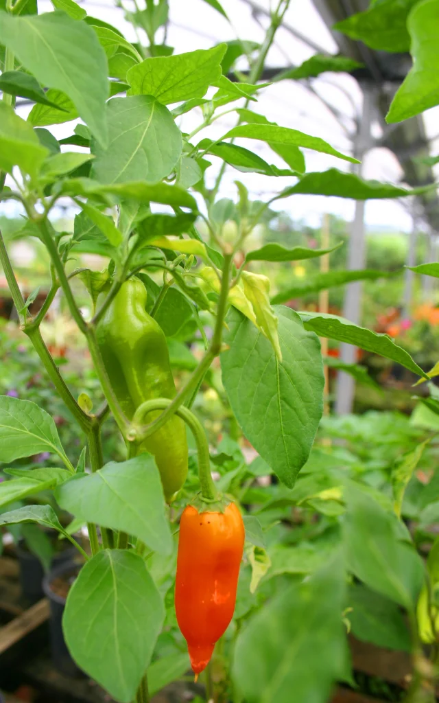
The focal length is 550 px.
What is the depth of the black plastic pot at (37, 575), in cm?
115.3
